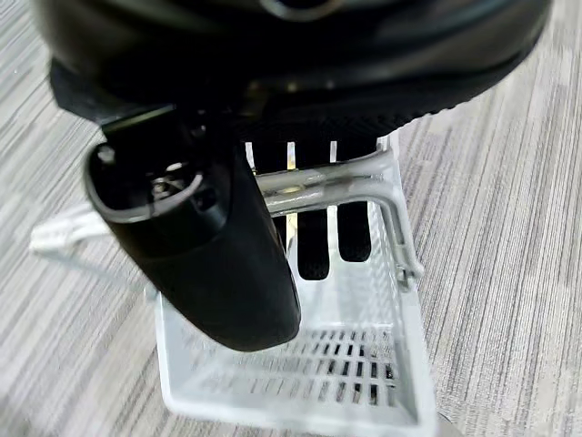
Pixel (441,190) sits 662mm from the camera.
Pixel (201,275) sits 61mm from the camera.
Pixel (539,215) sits 603mm from the camera.
